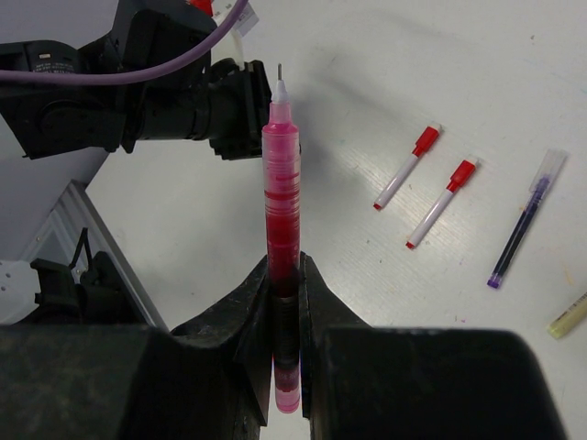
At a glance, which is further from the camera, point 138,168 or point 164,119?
point 138,168

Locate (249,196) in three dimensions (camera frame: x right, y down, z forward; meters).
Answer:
(-0.070, -0.029, 0.495)

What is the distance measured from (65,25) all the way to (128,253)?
1.208 feet

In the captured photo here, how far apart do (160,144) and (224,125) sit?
29.4 centimetres

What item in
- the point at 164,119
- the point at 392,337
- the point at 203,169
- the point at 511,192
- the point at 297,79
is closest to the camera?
the point at 392,337

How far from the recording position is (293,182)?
97 millimetres

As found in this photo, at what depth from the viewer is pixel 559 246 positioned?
1.046 feet

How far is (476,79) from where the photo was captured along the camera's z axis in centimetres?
38.5

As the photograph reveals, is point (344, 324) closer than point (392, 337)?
No

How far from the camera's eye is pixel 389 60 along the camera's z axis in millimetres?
439

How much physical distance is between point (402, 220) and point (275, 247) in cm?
30.7

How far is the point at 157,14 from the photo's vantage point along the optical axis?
258 mm

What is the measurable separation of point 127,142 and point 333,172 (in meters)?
0.230

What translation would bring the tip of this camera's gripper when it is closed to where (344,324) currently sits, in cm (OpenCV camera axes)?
(1.5, 0.5, -7.1)

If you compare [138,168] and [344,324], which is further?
[138,168]

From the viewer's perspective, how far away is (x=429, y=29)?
42.2 cm

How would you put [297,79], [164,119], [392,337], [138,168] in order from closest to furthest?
1. [392,337]
2. [164,119]
3. [297,79]
4. [138,168]

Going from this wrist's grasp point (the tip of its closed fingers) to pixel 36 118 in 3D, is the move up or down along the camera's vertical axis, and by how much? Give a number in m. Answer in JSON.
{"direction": "up", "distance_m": 0.089}

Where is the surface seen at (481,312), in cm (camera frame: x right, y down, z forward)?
(17.1, 8.8, 33.6)

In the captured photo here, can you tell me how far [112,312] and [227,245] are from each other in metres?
0.210

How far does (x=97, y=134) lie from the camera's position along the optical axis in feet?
0.928

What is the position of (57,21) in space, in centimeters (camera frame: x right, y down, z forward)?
(-37.0, -29.9, 54.2)

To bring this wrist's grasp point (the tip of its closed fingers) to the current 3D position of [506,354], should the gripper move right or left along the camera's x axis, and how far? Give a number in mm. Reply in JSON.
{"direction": "right", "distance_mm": 25}

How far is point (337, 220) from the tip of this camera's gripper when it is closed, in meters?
0.281

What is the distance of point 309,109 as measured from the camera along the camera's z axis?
1.570ft

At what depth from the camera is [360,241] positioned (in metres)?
0.407

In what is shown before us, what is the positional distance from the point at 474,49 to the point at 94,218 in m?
0.646
